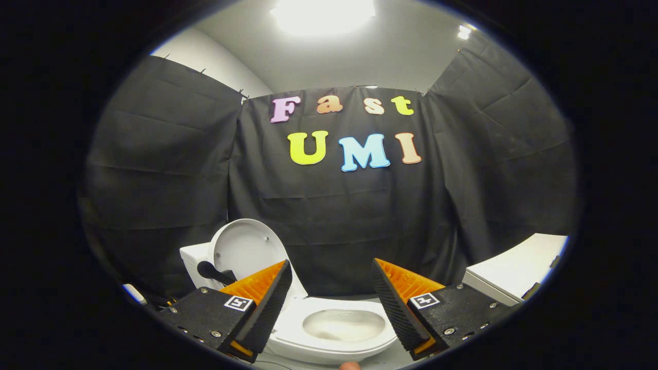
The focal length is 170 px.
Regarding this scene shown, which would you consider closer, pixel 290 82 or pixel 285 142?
pixel 285 142

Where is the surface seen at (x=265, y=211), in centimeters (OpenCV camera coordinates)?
(-49.4, 16.2, 114.1)

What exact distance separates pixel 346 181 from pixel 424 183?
609mm

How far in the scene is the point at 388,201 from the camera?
1179 millimetres

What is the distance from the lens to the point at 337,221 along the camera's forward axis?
1.151m

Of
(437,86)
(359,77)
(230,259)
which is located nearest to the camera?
(230,259)

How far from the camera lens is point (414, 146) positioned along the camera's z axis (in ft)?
4.098

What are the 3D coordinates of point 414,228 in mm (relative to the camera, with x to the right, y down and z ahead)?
(596, 316, 1126)

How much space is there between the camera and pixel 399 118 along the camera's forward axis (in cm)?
133.5

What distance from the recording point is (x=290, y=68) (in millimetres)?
2481

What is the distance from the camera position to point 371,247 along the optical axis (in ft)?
3.638

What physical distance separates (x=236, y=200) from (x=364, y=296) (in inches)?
49.36

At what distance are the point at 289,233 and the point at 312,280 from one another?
1.454ft

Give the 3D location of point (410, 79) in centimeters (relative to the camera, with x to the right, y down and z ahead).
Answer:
(151.9, -254.9, 235.2)

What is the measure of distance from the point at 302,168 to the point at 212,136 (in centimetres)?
80.3

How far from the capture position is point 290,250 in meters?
1.104

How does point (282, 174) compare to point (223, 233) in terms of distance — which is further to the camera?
point (282, 174)

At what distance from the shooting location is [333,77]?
2704 mm

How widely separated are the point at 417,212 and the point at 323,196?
709 mm

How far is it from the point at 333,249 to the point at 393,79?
352.7 cm

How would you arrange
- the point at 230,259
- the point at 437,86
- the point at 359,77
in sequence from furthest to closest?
the point at 359,77 > the point at 437,86 > the point at 230,259

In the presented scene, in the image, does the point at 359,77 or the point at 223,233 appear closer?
the point at 223,233

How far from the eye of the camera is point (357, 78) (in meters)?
2.645
